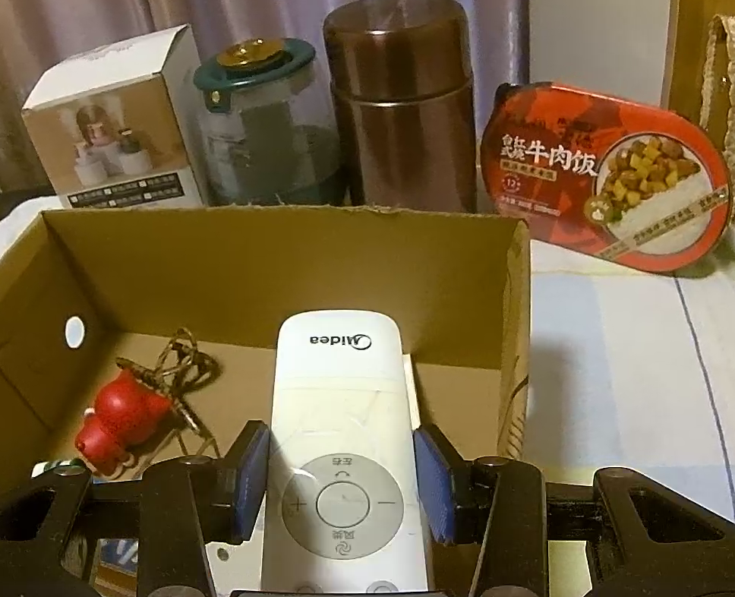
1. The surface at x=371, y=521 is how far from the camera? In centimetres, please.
~12.1 cm
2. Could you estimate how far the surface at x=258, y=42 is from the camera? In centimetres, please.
~43.3 cm
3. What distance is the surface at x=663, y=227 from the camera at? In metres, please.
~0.397 m
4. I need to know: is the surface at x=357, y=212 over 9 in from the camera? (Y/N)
Y
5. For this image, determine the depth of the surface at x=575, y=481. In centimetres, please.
~31.3 cm
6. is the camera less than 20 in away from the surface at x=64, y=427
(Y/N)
Y
